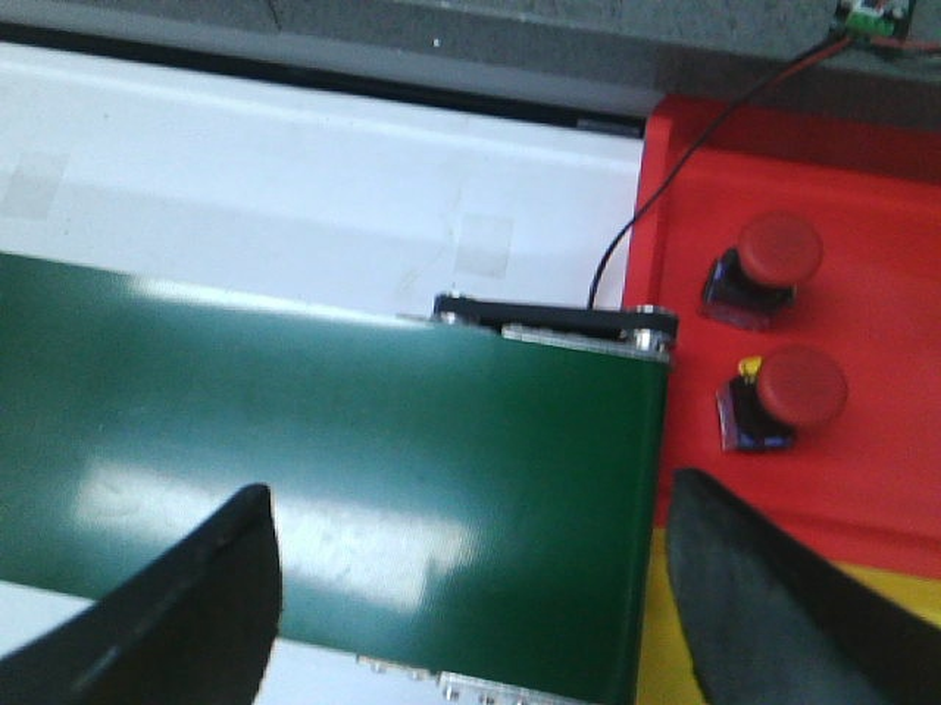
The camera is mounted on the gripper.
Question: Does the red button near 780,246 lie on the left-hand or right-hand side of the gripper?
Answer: Right

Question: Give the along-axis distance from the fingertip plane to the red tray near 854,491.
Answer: 20.6 centimetres

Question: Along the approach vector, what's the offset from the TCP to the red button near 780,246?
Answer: 22.1 centimetres

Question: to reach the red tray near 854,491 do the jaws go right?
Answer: Yes

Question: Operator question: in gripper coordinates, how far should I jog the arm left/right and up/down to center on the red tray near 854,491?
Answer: 18.8 centimetres right, then 12.5 centimetres down

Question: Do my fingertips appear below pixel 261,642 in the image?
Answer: No

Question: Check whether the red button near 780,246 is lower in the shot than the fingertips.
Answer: No

